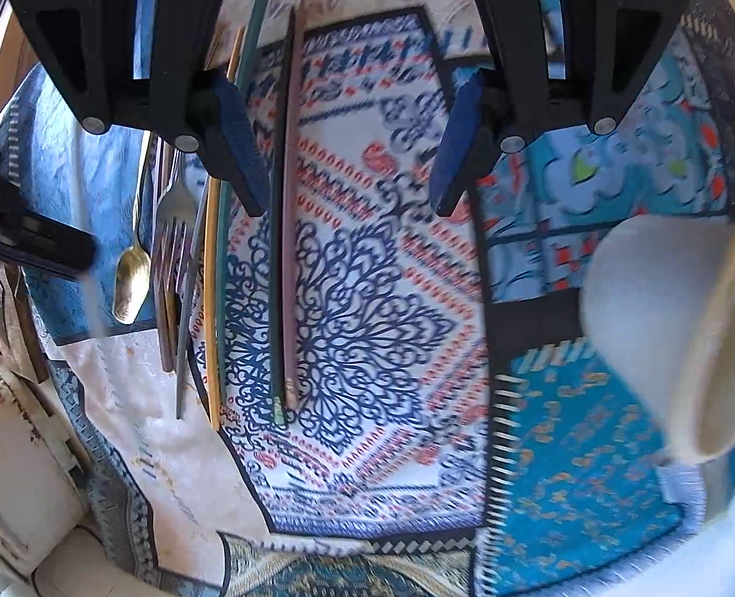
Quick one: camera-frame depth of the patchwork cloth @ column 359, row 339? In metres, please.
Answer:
0.166
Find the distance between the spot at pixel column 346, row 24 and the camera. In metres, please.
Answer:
0.123
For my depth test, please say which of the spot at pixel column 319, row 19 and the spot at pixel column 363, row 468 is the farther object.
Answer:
spot at pixel column 363, row 468
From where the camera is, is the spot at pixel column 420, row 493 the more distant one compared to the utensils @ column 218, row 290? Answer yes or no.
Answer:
yes
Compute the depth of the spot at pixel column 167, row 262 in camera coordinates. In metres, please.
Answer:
0.166
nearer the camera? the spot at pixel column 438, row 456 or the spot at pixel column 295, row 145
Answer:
spot at pixel column 295, row 145
